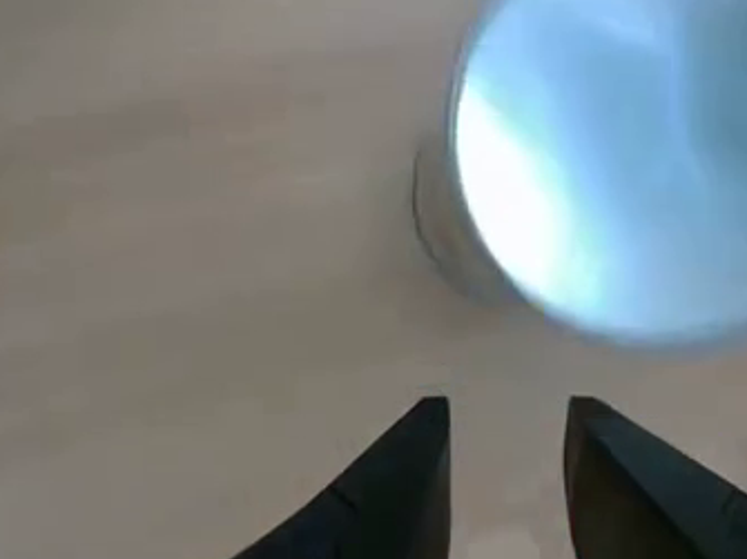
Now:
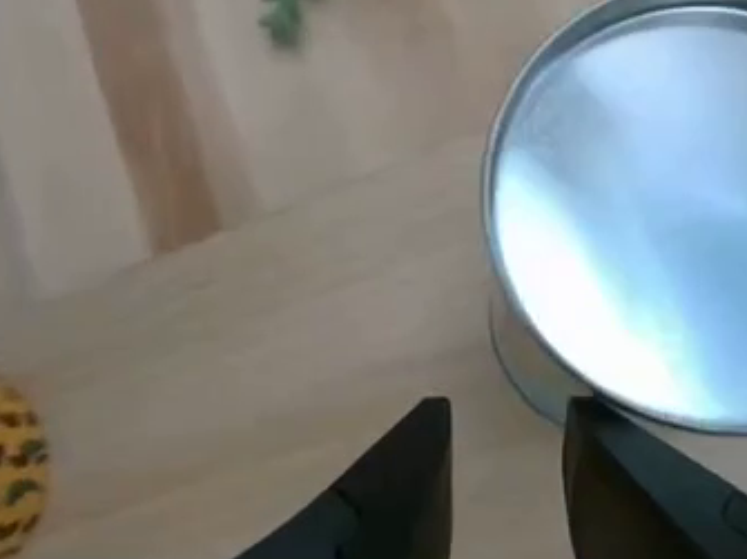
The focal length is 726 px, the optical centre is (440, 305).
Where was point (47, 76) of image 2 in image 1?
out of view
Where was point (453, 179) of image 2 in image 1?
out of view
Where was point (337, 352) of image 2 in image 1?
[222, 49]
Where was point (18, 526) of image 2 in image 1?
out of view
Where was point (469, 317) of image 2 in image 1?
[359, 26]
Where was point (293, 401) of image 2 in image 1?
[173, 94]
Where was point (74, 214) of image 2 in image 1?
out of view
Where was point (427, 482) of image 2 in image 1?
on the gripper
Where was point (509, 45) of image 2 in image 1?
out of view
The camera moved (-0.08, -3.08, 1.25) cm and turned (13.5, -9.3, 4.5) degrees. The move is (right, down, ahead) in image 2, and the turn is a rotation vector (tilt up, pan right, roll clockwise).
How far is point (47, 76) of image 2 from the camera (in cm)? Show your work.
In image 1: out of view, so can't triangulate
Depth by eye ~ 27.3 cm
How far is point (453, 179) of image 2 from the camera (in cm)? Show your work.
In image 1: out of view, so can't triangulate
Depth by eye ~ 20.8 cm
